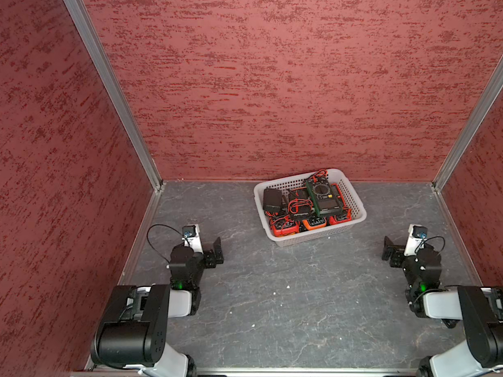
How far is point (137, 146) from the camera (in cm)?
110.1
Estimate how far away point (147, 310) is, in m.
0.48
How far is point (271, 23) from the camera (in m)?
0.80
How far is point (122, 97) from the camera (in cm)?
95.9
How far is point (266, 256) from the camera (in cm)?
101.8
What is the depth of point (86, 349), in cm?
84.1
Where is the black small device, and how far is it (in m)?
(271, 199), 1.061 m
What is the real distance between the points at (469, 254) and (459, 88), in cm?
57.8
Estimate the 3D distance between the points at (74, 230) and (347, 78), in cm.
89.7
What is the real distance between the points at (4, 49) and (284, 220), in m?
0.77
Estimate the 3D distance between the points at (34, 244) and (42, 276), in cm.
7.9
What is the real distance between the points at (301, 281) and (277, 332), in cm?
17.5
